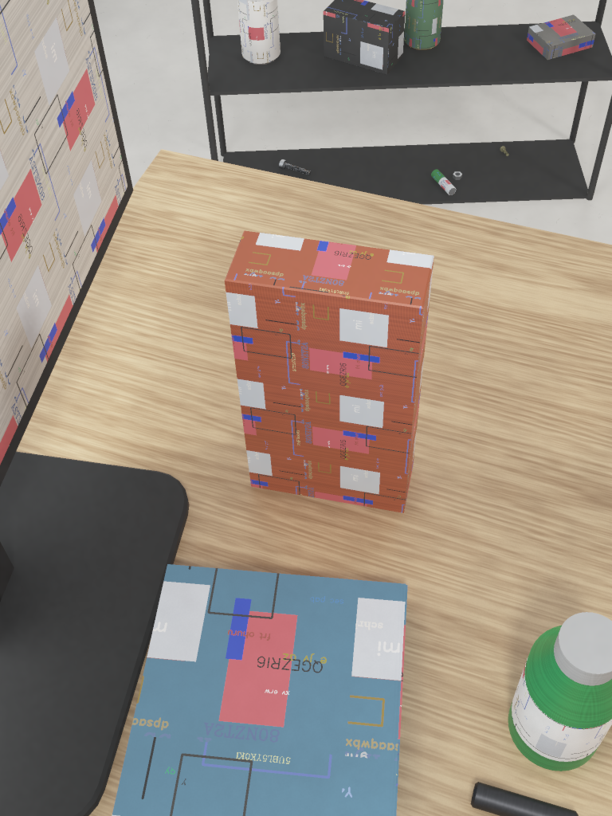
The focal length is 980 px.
pixel (x=385, y=534) distance from lens ... 23.6 in
the bottle at (x=565, y=694) distance from lens ... 17.8 in
pixel (x=37, y=230) distance from lens ... 20.9 in
the box at (x=329, y=365) distance from lens ... 20.2 in
